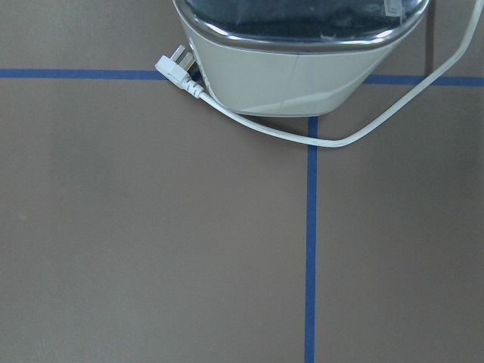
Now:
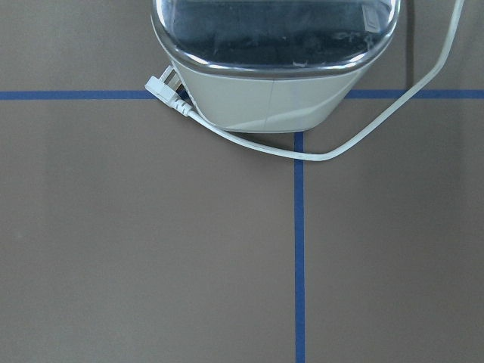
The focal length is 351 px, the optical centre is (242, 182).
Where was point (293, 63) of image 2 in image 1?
[321, 35]
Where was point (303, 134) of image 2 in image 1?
[318, 119]
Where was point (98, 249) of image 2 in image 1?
[104, 233]
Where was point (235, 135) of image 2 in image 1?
[248, 119]
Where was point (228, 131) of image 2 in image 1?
[241, 115]
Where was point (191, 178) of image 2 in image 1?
[201, 162]
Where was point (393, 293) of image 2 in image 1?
[406, 284]
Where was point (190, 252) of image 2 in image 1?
[199, 238]
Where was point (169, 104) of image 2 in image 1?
[180, 85]
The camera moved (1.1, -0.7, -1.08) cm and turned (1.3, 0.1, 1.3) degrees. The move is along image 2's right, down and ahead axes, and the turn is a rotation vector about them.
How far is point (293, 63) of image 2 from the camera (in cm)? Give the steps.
In image 1: (321, 35)
Lens distortion: small
Corrected for the turn = (321, 35) rotated by (-1.3, -0.1, -1.3) degrees = (316, 43)
Disparity in x = 316 - 293 = 23 px
Pixels from centre = 316 - 242 = 74 px
Depth = (focal length · move right - pixels from centre · move ahead) / disparity = (351 · 1.1 - 74 · (-1.08)) / 23 = (386.1 - (-79.92)) / 23 = 466.02 / 23 = 20.3 cm
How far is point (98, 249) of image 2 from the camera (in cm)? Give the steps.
In image 1: (104, 233)
Lens distortion: small
Corrected for the turn = (104, 233) rotated by (-1.3, -0.1, -1.3) degrees = (104, 244)
Disparity in x = 104 - 98 = 6 px, too small to triangulate
Estimated depth ≈ 38.3 cm
